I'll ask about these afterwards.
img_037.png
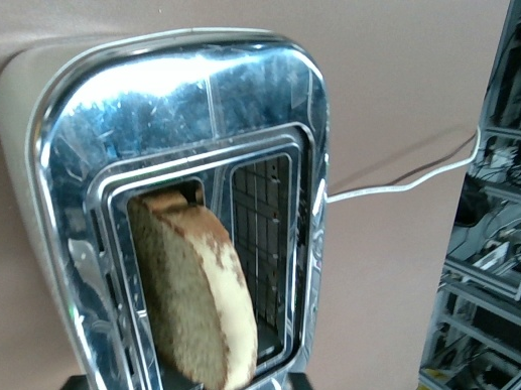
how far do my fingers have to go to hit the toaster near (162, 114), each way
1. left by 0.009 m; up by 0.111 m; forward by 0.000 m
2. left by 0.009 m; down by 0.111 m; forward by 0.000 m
1
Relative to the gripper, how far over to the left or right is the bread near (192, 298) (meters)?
right by 0.001 m
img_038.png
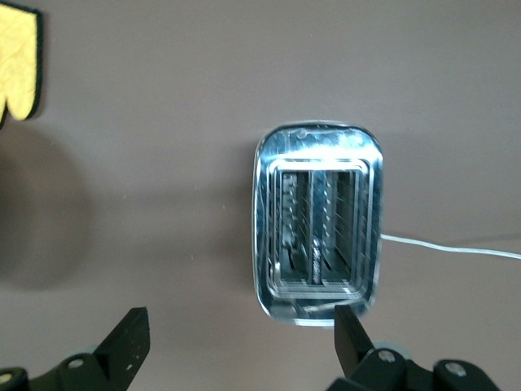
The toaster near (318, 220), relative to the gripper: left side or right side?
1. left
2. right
2
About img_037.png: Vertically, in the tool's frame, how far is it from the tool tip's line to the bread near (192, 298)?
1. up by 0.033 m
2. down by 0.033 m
1
